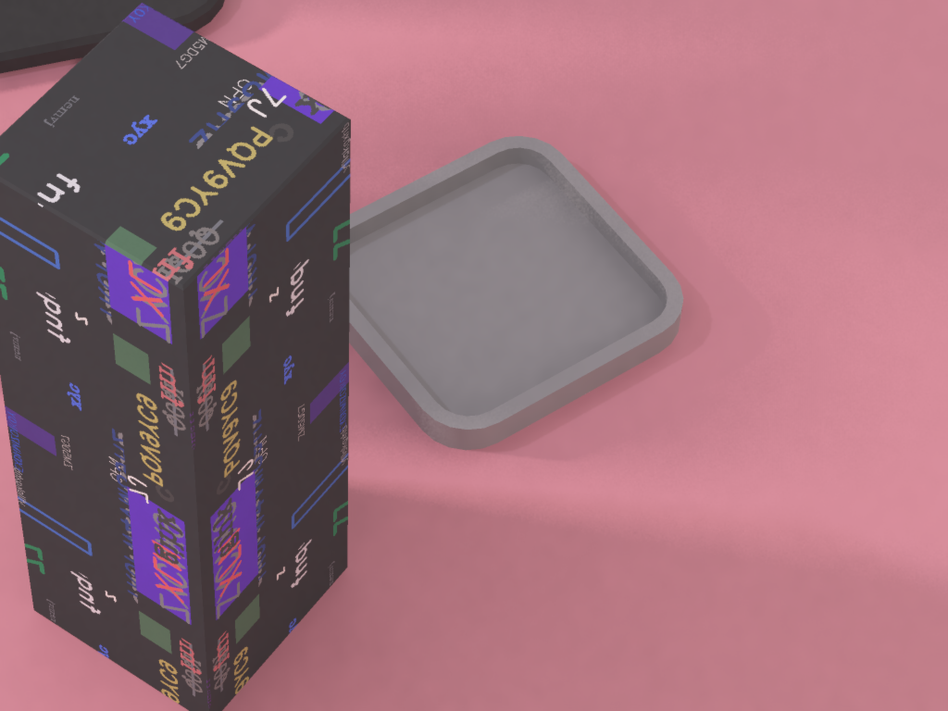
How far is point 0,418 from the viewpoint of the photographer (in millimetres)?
979

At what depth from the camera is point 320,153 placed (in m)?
0.779

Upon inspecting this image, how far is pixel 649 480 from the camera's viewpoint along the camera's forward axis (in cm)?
97.4

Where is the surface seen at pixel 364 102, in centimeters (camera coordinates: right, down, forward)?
(-3.7, -8.6, 106.3)

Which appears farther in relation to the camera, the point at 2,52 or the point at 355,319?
the point at 2,52

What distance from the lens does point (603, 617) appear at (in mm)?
944

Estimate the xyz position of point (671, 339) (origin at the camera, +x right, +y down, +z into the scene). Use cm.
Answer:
(6.3, -0.5, 100.4)

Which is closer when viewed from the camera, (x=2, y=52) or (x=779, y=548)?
(x=779, y=548)

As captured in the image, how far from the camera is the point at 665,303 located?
1.008 meters

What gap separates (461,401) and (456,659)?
9.3 cm

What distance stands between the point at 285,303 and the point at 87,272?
58mm

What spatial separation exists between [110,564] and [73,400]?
0.073m

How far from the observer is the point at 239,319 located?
78.8 cm

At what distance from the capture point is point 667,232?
103.4cm

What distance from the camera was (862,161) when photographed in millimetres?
1056

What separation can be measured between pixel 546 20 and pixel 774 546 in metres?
0.227

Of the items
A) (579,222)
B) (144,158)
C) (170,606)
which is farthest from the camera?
(579,222)
